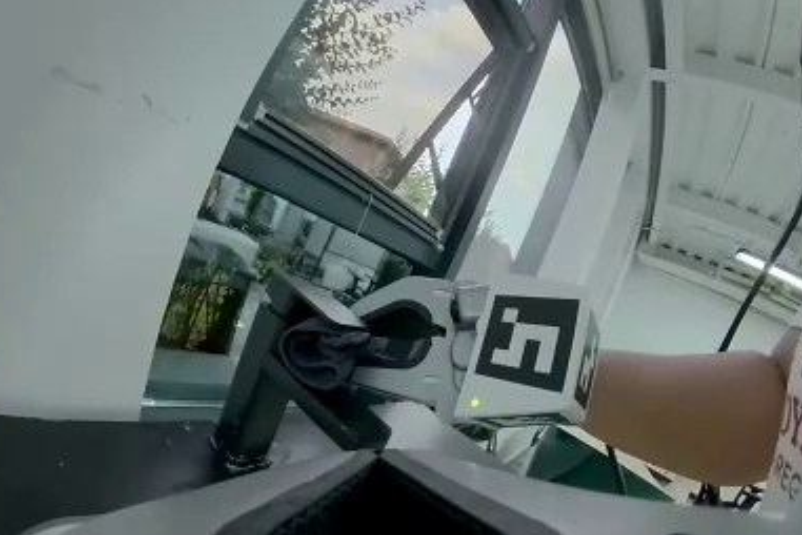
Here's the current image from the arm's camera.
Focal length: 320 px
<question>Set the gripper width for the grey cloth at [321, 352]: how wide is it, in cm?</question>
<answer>6.1 cm</answer>
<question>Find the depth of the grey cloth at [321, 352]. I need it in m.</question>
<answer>0.232 m</answer>
